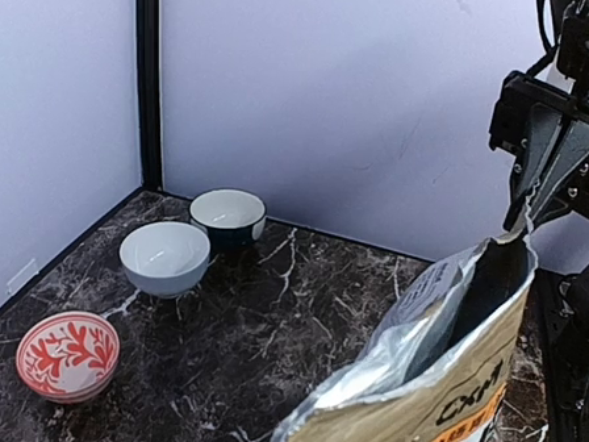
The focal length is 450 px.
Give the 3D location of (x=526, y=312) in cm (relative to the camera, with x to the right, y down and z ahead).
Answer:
(35.7, 13.3, 62.0)

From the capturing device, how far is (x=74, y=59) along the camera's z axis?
590mm

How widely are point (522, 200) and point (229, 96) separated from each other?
613mm

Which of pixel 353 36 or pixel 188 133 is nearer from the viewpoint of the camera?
pixel 353 36

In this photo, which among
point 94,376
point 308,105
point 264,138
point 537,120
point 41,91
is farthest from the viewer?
point 264,138

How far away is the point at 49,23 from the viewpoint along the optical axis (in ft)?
1.701

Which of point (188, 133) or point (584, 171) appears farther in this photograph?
point (188, 133)

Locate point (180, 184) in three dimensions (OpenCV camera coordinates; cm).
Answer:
(-22.3, -7.3, 87.0)

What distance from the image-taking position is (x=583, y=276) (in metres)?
0.480

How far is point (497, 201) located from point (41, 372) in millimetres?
693

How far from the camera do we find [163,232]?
1.963 ft

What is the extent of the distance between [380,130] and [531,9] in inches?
12.02

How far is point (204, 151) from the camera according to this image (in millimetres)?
819

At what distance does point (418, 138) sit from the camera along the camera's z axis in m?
0.687

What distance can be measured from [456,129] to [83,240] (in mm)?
611

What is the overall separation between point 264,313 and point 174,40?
496 millimetres

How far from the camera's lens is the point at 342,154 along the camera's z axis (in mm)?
739

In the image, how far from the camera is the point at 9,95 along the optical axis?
0.489 metres

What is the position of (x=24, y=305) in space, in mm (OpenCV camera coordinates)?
(-364, 108, 526)

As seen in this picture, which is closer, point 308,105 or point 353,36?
point 353,36

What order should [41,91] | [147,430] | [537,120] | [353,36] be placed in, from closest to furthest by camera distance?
[537,120]
[147,430]
[41,91]
[353,36]

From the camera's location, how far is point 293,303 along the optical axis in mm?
593

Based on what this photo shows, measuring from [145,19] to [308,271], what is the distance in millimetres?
508
